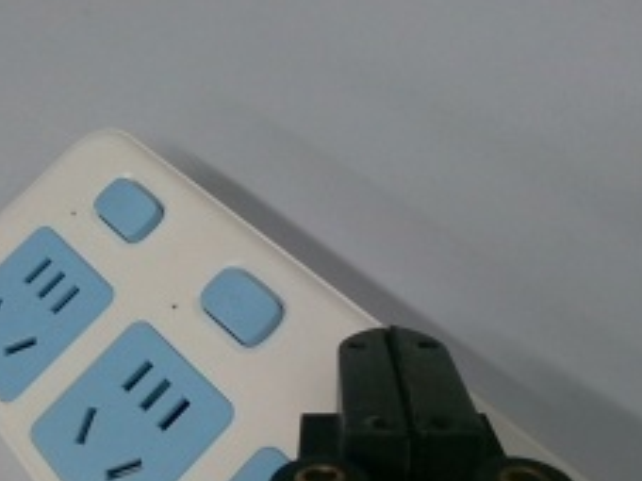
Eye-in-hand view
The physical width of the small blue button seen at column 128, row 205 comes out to 12 mm.
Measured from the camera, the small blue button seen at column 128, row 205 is 145 mm away.
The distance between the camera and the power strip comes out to 131 mm.
